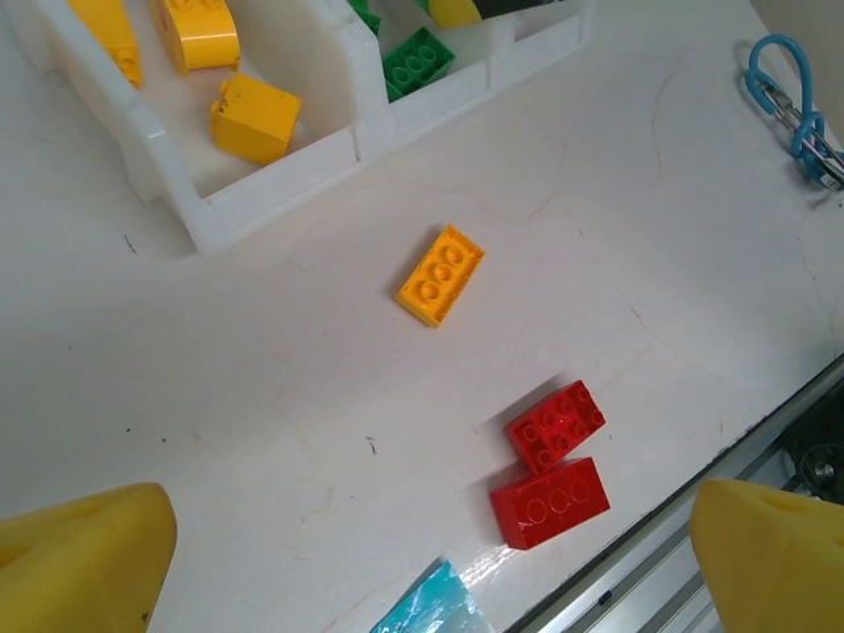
**Question:** Can you estimate how wide the red lego @ <541, 507> actually is?
a. 1.8cm b. 12.0cm c. 3.4cm d. 6.4cm
**Answer:** c. 3.4cm

**Question:** What's the straight distance from the red lego @ <541, 507> over to the green brick @ <423, 60>?
a. 76.6cm b. 47.5cm c. 18.3cm d. 29.5cm
**Answer:** d. 29.5cm

**Question:** Looking at this photo, is the red lego @ <541, 507> or the green brick @ <423, 60> farther from where the picture was taken?
a. the red lego b. the green brick
**Answer:** b. the green brick

**Question:** How broad is the yellow brick @ <429, 296>?
**Answer:** 3.1cm

**Question:** What is the depth value of the yellow brick @ <429, 296>?
a. 57.3cm b. 103.7cm c. 31.7cm
**Answer:** c. 31.7cm

